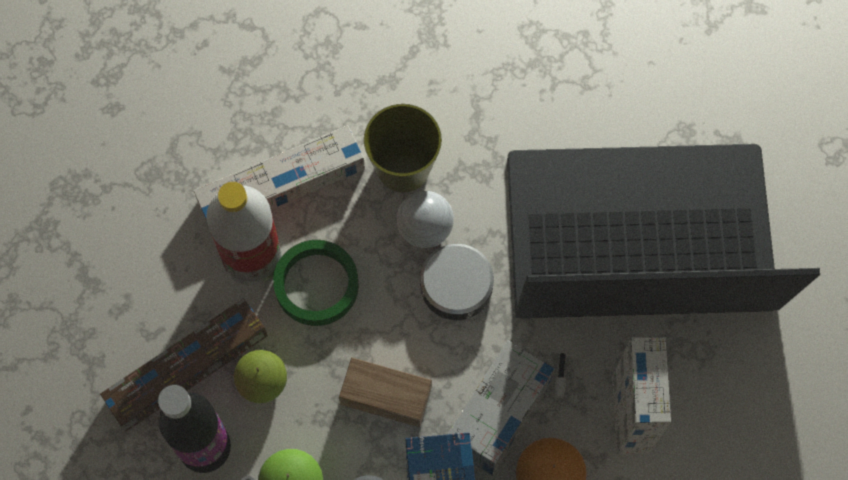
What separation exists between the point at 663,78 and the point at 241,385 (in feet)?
2.097

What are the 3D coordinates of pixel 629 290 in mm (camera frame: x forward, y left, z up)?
(1654, -220, -54)

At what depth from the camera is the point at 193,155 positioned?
1.860 meters

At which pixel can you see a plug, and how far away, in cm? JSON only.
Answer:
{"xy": [560, 378], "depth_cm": 175.9}

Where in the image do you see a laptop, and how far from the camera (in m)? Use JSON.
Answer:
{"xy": [644, 232], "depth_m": 1.816}

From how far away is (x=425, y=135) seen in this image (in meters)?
1.820

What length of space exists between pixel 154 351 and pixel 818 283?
77.8cm

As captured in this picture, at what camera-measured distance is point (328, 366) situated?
177.5 cm

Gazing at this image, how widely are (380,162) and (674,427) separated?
1.530 feet

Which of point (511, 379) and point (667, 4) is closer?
point (511, 379)

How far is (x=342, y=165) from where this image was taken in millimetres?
1815

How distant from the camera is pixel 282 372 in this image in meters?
1.729

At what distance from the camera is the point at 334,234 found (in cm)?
182.8

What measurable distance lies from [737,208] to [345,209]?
0.465m

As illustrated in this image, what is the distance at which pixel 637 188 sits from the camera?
6.020 feet

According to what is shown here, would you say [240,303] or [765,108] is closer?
[240,303]

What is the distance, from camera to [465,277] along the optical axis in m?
1.774

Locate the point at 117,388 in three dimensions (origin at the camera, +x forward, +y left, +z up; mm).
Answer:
(1727, 343, -166)

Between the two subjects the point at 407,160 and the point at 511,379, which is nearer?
the point at 511,379
